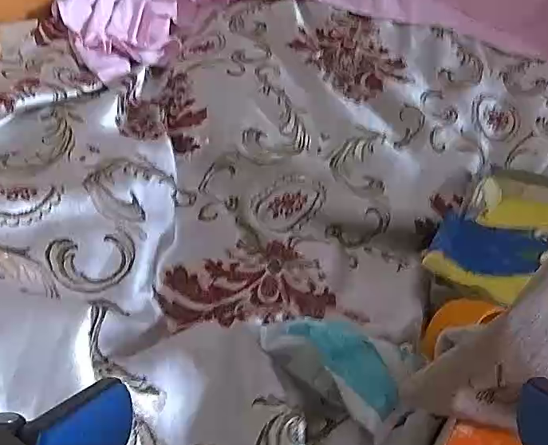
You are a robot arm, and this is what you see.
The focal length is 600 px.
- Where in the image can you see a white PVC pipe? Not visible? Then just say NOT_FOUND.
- NOT_FOUND
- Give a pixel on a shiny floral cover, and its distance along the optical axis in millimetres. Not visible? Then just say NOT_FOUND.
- <38, 200>, 365 millimeters
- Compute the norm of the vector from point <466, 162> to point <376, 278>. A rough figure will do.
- about 225 millimeters
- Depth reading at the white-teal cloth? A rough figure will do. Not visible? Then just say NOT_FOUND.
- about 308 millimeters
